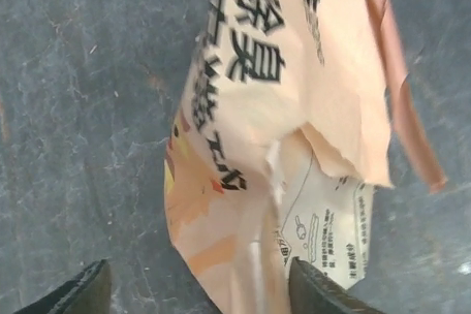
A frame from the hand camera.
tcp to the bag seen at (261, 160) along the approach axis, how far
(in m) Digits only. 0.026
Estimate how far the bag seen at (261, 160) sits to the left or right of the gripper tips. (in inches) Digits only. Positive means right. 0.8
